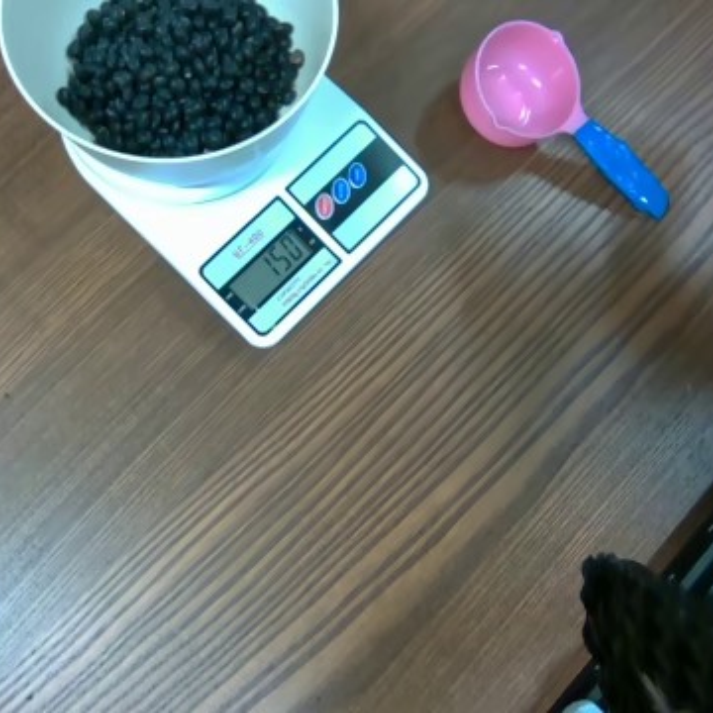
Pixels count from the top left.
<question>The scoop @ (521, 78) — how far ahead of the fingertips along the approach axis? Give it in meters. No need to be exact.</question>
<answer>0.38 meters</answer>
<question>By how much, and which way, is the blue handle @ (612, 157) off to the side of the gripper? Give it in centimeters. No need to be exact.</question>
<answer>right 19 centimeters</answer>
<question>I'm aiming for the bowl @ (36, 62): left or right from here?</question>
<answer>left</answer>
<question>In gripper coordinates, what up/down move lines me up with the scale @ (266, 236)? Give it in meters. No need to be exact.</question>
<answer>down 0.03 meters</answer>
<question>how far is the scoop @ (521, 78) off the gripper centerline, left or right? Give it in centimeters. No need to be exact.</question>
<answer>right 14 centimeters</answer>
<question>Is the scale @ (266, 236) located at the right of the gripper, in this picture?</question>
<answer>no</answer>
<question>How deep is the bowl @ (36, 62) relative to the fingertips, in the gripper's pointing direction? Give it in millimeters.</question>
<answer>295 millimeters</answer>
